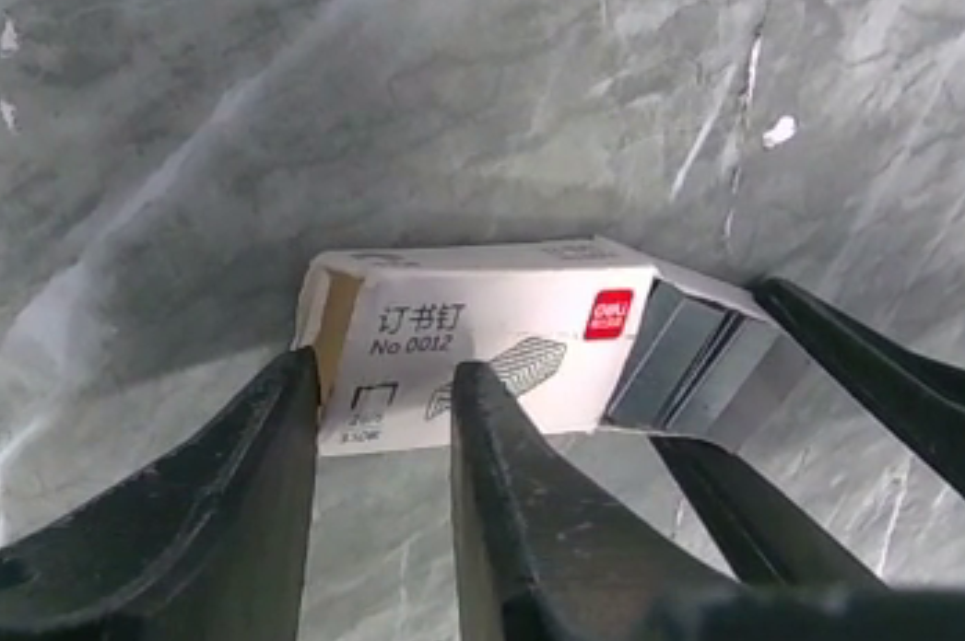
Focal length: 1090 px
Q1. distance from fingertips to the small white cardboard staple box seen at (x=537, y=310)?
A1. approx. 2.5 centimeters

